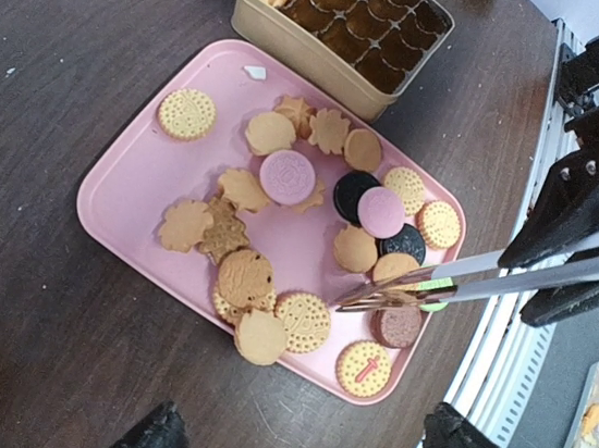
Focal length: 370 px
(1) I want the depth gap: how far behind the spot at (63,116) is the spot at (441,328)?
Options: 6 cm | 10 cm | 4 cm | 18 cm
Solution: 6 cm
(2) Straight-line distance, the pink tray at (123,186) to the spot at (181,347)?
Options: 13 cm | 26 cm
Solution: 13 cm
(3) What's the straight distance from the spot at (429,177) over to the cookies at (303,320)?
Options: 18 cm | 11 cm
Solution: 18 cm
